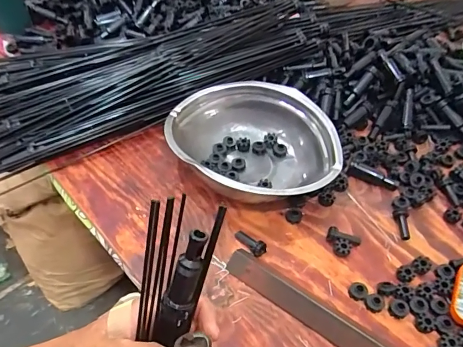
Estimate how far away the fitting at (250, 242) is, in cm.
46.6
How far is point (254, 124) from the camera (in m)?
0.486
